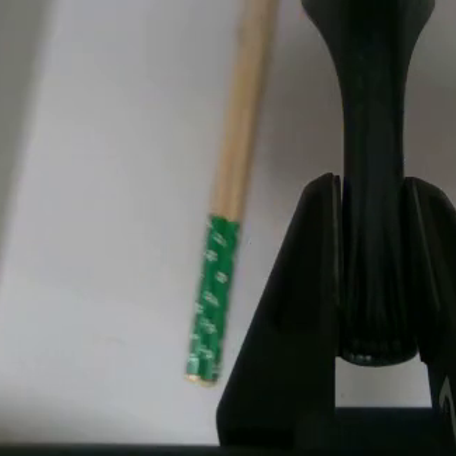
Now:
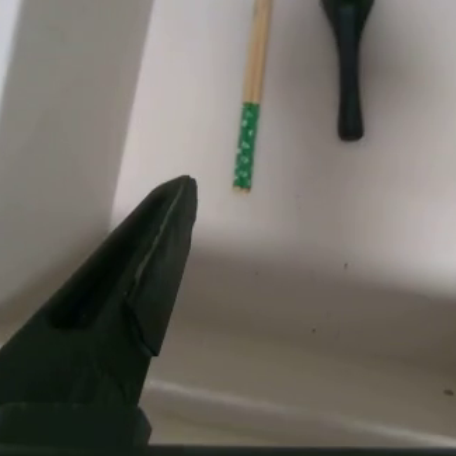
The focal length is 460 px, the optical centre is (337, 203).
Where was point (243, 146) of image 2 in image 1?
[207, 301]
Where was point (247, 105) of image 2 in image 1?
[218, 223]
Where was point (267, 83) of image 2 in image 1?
[257, 180]
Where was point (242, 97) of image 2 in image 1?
[210, 205]
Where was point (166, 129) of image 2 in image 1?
[68, 256]
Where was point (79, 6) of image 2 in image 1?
out of view
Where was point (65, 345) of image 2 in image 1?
on the gripper
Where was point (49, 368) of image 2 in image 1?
on the gripper
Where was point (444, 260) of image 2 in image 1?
out of view
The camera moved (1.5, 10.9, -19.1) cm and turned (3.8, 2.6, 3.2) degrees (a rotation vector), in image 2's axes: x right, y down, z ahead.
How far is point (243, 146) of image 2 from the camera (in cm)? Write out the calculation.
Same point in image 1: (207, 301)
Lens distortion: small
With the camera's turn undone = (207, 301) rotated by (-3.8, -2.6, -3.2) degrees = (188, 343)
Parallax in y = 343 − 146 = 197 px
Pixels from centre = 343 − 203 = 140 px
Depth = (focal length × move down − pixels from centre × move ahead) ÷ parallax = (460 × 10.9 − 140 × (-19.1)) ÷ 197 = (5014 − (-2674)) ÷ 197 = 7688 ÷ 197 = 39.0 cm
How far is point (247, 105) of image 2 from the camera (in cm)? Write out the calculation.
Same point in image 1: (218, 223)
Lens distortion: small
With the camera's turn undone = (218, 223) rotated by (-3.8, -2.6, -3.2) degrees = (197, 261)
Parallax in y = 261 − 105 = 156 px
Pixels from centre = 261 − 203 = 58 px
Depth = (focal length × move down − pixels from centre × move ahead) ÷ parallax = (460 × 10.9 − 58 × (-19.1)) ÷ 156 = (5014 − (-1107.8)) ÷ 156 = 6121.8 ÷ 156 = 39.2 cm
